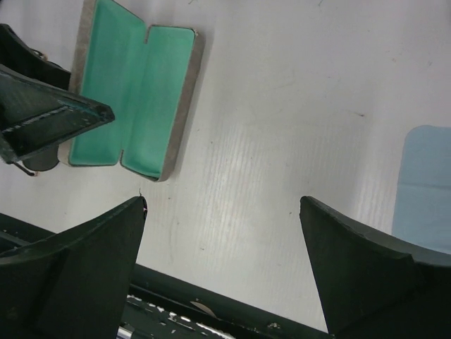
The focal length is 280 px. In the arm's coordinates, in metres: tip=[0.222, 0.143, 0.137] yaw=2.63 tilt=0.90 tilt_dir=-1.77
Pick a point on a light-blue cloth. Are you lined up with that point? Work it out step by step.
Light-blue cloth: at (421, 218)
Where the gripper would land if it went straight down: (270, 182)
Gap right in the picture ≈ 0.128 m
Gap up in the picture ≈ -0.027 m
Picture right, in the arm's axes = (cos(yaw), sin(yaw)) = (cos(2.63), sin(2.63)) = (-0.872, 0.490)
Picture up, in the arm's axes = (-sin(yaw), cos(yaw)) = (-0.490, -0.872)
Move = gap right × picture right + gap up × picture up = 0.128 × (-0.872, 0.490) + (-0.027) × (-0.490, -0.872) = (-0.098, 0.086) m
Target = tip + move = (0.222, 0.143) + (-0.098, 0.086) = (0.124, 0.229) m
Distance to move = √((-0.098)² + 0.086²) = 0.130 m
Lined up (within 0.02 m)? 0.130 ≥ 0.02, so no
